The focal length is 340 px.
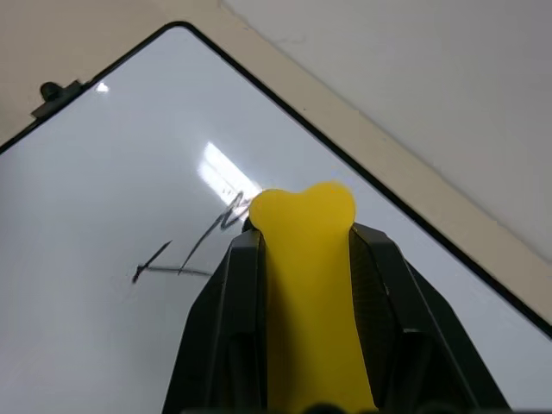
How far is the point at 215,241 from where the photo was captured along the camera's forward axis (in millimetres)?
164

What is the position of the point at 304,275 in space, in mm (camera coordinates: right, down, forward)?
(9, 19, 93)

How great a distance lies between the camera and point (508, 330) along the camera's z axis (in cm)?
13.6

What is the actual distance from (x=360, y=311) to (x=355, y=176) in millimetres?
94

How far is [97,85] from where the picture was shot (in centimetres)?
19.9

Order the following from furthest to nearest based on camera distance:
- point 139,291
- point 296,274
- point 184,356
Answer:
point 139,291
point 296,274
point 184,356

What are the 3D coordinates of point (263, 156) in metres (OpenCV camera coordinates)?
(-0.004, -0.026, 0.174)

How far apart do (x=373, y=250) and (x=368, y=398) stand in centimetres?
3.6

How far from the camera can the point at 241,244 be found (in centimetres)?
8.6

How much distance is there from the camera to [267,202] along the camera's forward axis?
9.9cm

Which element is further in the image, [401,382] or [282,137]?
[282,137]

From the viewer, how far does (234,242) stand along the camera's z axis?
0.290 feet

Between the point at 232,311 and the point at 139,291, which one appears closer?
the point at 232,311

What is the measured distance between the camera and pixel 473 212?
0.178 meters

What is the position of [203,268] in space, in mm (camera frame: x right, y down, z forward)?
(-32, 29, 160)

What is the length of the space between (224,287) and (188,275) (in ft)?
0.316

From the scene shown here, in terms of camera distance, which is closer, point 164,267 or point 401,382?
point 401,382

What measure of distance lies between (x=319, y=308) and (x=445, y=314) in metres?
0.033

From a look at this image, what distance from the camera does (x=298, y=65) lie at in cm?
21.4

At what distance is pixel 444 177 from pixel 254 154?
105 millimetres

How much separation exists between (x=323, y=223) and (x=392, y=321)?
0.038m

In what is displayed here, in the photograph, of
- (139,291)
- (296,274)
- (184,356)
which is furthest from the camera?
(139,291)

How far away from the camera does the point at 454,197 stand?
0.597 feet
